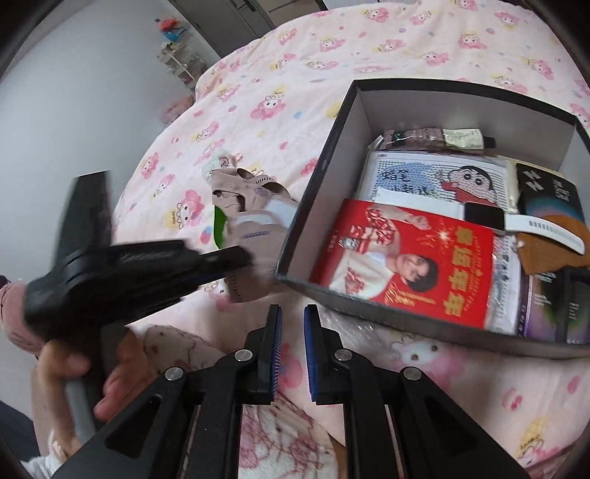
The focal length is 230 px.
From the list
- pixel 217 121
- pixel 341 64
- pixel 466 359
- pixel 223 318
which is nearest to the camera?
pixel 466 359

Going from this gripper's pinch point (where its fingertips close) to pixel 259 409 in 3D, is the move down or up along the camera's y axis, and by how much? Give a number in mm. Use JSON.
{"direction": "down", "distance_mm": 103}

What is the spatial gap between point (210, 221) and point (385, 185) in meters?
0.277

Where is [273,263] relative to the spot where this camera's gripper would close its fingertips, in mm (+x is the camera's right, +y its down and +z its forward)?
(-15, -28, 40)

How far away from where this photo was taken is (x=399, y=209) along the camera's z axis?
0.563 feet

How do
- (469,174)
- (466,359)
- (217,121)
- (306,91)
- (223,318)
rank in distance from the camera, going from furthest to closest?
1. (217,121)
2. (306,91)
3. (223,318)
4. (469,174)
5. (466,359)

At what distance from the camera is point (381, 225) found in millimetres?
173

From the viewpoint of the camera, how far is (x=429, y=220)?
0.513 ft

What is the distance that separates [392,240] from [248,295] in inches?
4.82

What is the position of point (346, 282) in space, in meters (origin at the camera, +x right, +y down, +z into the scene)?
(0.041, 0.023, 0.166)

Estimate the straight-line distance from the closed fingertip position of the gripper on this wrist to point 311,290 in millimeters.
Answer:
18

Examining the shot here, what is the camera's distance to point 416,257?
0.150 m

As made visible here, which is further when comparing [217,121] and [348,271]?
[217,121]

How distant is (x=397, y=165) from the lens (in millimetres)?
207

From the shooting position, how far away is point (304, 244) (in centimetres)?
16.3

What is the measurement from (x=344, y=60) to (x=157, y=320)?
693 mm

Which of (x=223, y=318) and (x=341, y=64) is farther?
(x=341, y=64)

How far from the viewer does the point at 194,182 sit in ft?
1.352

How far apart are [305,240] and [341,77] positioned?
39.7cm

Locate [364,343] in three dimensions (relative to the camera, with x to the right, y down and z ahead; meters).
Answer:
(0.064, 0.081, 0.182)

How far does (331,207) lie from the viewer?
186mm

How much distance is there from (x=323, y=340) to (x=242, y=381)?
0.038 meters

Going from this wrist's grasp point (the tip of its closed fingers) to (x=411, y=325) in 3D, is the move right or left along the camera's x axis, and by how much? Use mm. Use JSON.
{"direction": "right", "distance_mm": 75}

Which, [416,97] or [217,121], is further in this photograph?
[217,121]

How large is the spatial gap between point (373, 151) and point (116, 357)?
29.5cm

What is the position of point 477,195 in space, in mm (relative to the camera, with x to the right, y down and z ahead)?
(170, -51, 152)

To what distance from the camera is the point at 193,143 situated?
54.5 cm
